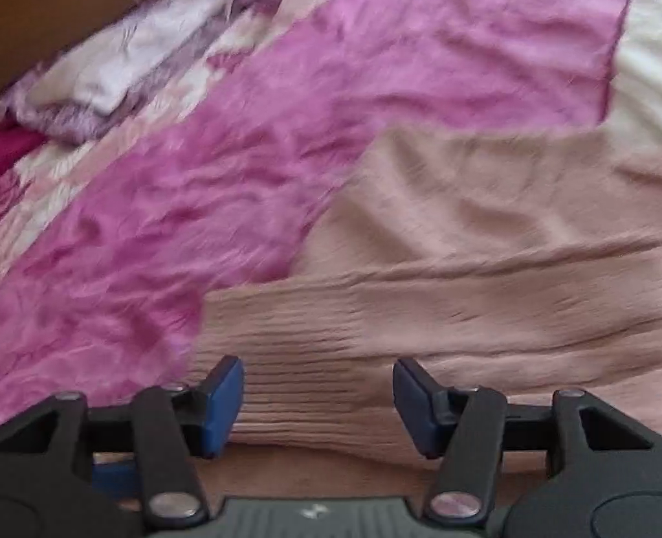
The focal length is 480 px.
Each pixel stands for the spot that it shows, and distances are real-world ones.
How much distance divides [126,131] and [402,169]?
36.6 centimetres

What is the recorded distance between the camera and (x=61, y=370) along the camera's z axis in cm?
27.8

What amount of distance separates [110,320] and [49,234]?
0.540 ft

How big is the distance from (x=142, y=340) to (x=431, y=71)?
0.357 meters

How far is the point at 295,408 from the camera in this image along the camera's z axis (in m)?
0.212

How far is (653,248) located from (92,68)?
0.722 meters

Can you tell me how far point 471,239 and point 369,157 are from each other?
0.088m

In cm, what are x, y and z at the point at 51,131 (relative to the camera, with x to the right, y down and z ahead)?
(-39.0, -19.0, 57.1)

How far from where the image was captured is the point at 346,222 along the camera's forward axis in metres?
0.267

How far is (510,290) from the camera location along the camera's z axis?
217 mm

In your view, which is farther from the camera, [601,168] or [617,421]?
[601,168]

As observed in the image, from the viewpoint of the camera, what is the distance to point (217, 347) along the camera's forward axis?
0.227m

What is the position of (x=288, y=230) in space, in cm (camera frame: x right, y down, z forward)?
(-2.7, -2.5, 31.3)

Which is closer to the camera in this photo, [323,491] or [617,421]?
[617,421]

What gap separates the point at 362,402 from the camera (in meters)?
0.203

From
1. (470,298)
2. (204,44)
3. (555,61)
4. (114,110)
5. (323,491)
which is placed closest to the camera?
(323,491)

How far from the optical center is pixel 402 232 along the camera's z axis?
25.8 centimetres

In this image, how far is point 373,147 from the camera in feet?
1.021

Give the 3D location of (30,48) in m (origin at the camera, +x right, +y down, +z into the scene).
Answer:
(-0.678, -0.493, 0.846)

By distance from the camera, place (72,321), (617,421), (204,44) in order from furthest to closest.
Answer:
(204,44) > (72,321) > (617,421)

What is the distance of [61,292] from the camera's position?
12.99 inches

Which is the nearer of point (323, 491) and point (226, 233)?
point (323, 491)

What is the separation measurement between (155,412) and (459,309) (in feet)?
0.539
